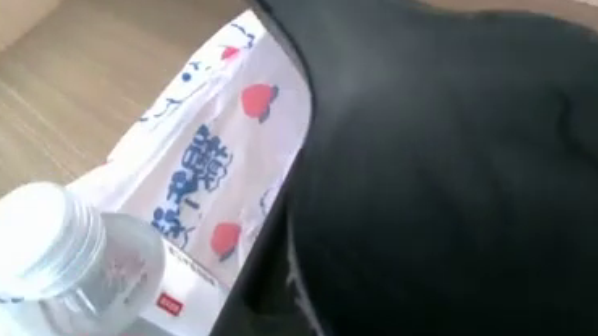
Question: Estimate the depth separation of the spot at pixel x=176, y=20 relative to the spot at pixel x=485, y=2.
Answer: Around 14.0 cm

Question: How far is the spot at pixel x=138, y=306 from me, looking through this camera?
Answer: Around 21.7 cm

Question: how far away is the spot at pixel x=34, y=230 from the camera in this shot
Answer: Around 18.7 cm

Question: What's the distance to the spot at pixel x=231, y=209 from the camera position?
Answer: Around 38.7 cm

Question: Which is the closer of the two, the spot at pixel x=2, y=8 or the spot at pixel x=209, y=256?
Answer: The spot at pixel x=209, y=256

